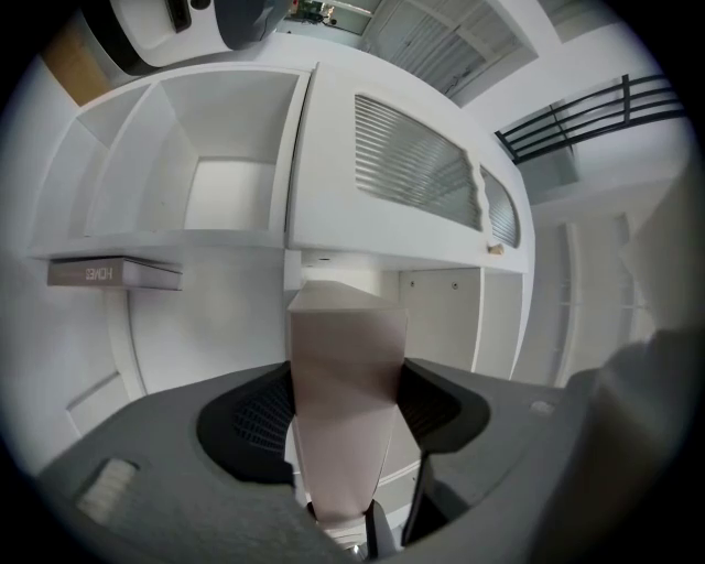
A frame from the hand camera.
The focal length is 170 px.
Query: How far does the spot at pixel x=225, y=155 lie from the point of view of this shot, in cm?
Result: 29.4 cm
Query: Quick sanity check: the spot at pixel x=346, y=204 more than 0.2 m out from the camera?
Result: No
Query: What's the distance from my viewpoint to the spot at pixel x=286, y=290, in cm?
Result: 14.4 cm
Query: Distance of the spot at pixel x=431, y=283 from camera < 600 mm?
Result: Yes
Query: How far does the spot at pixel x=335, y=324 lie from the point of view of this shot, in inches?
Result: 3.0 in
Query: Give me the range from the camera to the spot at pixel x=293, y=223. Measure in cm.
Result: 13.1 cm
